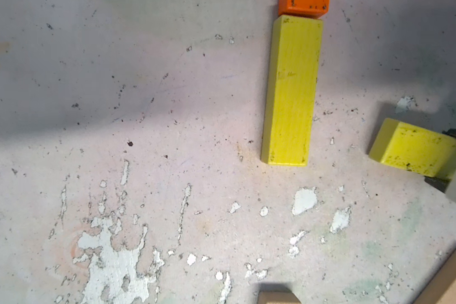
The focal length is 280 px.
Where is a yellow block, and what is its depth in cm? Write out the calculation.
Position in the image: (296, 31)
Endpoints: (267, 88), (315, 93)
Apparent span = √((315 − 267)² + (93 − 88)²) = 48 px
Actual span ≈ 3.2 cm
Distance from the camera = focal length × actual span ÷ apparent span = 280 × 3.2 ÷ 48 = 18.7 cm
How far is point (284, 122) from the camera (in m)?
0.19
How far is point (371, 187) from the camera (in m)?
0.22
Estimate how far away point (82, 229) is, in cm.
19.5
